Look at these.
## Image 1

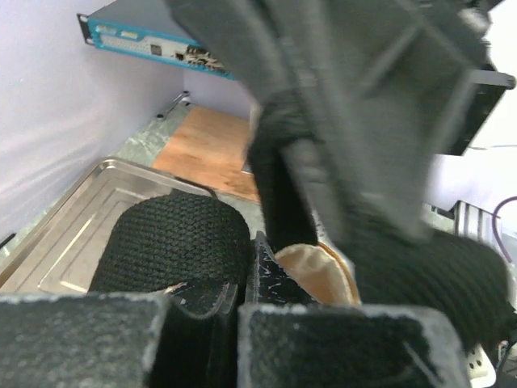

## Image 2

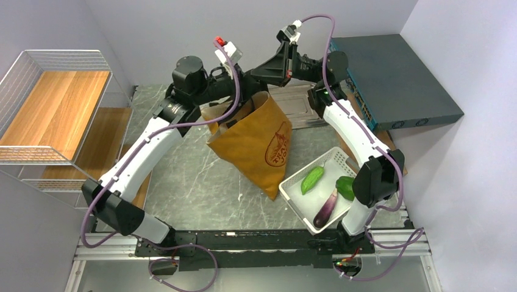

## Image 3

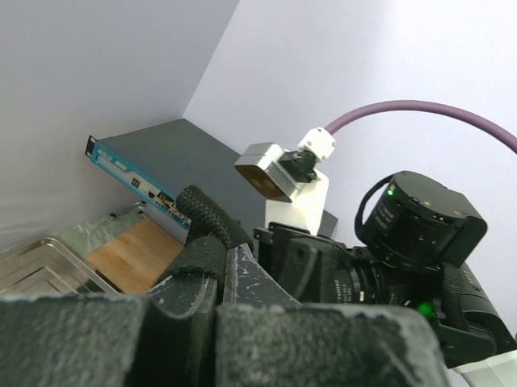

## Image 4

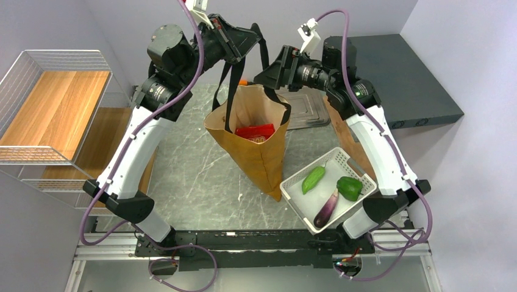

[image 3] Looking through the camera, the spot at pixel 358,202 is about 30 inches away.
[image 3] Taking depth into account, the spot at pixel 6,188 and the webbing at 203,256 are 25 inches apart.
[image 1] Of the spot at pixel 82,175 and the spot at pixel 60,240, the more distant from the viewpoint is the spot at pixel 82,175.
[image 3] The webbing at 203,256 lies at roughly 4 inches from the camera.
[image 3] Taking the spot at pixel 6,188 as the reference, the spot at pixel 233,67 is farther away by 8 inches.
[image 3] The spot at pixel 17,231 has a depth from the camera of 26 inches.
